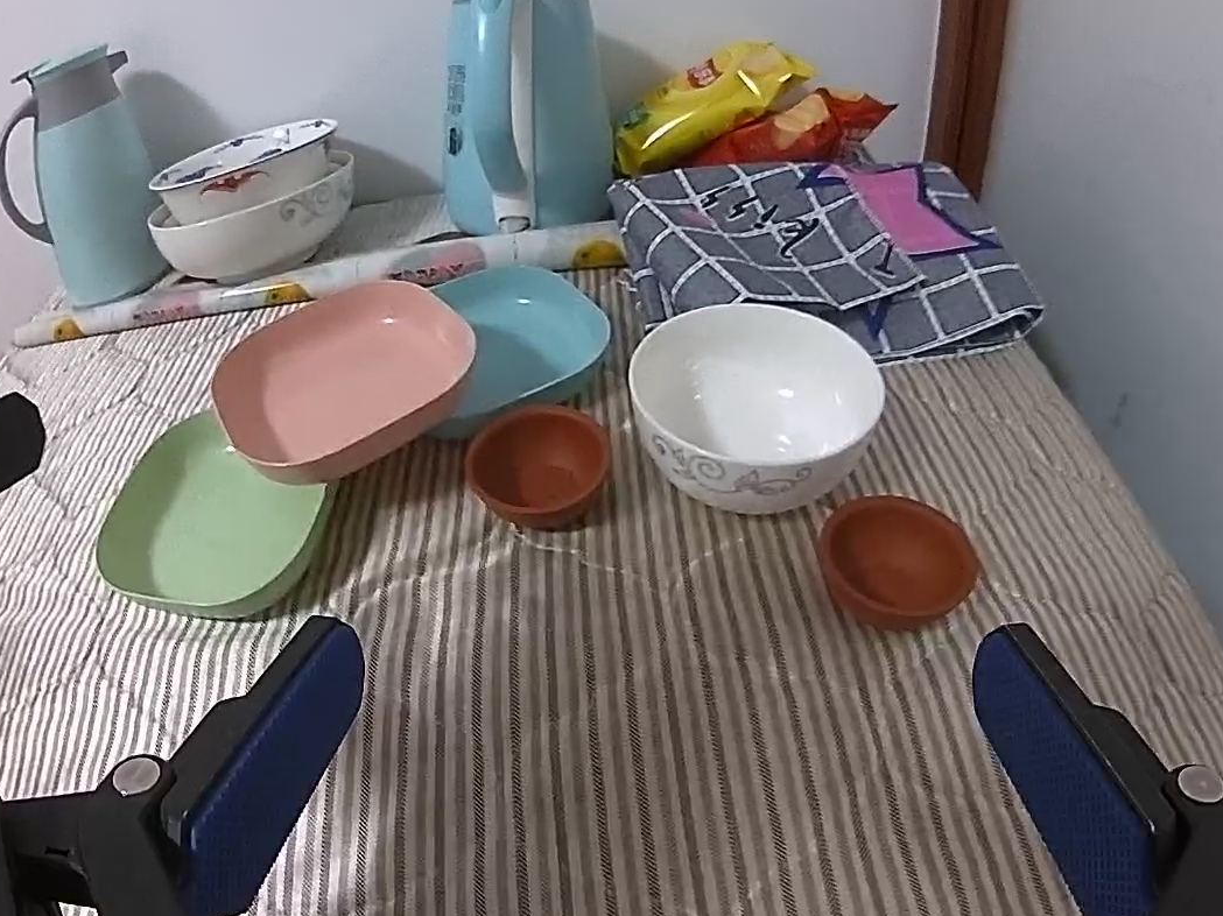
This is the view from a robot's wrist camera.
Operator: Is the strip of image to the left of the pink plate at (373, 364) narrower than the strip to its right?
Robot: yes
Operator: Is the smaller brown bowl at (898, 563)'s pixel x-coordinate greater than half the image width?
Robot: yes
